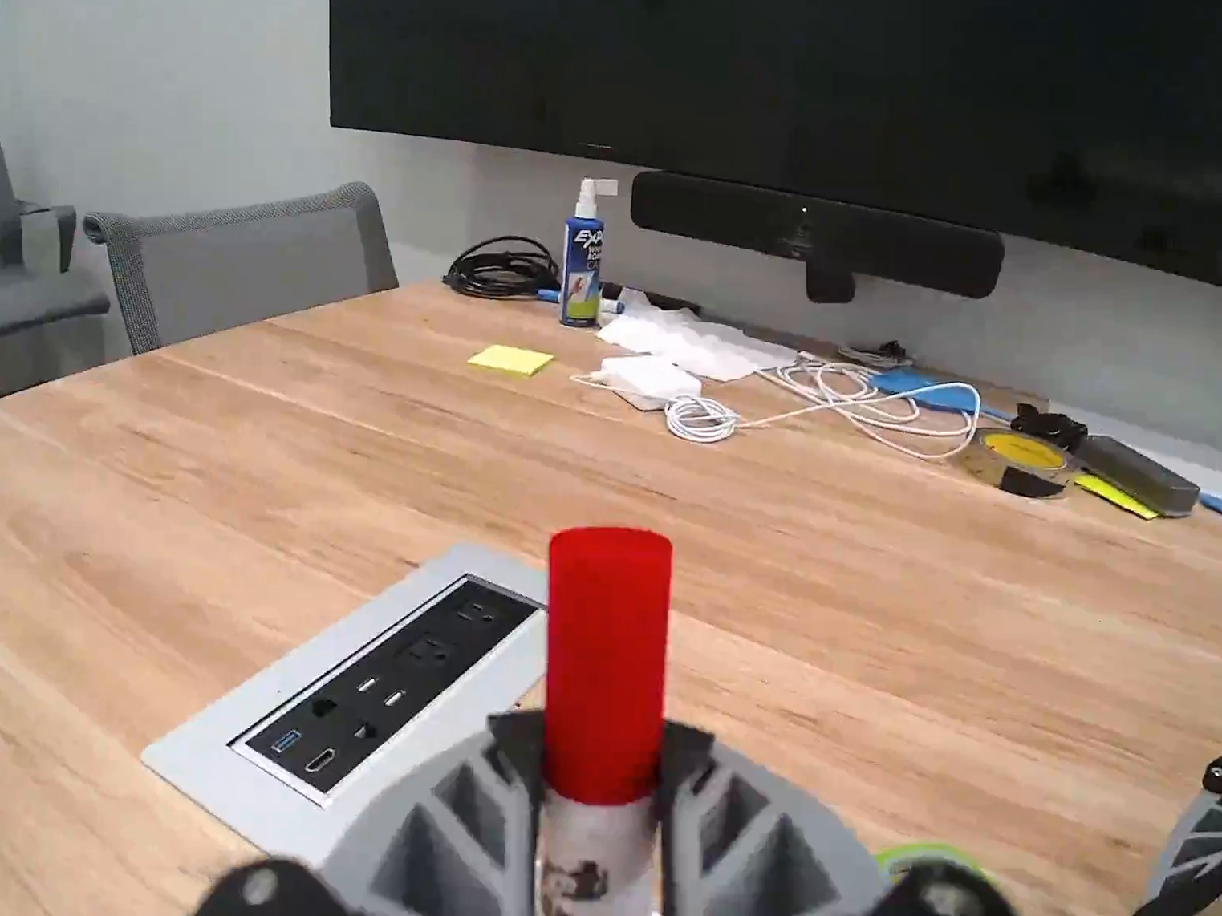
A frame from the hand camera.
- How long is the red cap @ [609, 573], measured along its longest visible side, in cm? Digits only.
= 3.8
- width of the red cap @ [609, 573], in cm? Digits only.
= 1.5
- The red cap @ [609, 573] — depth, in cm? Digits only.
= 9.7
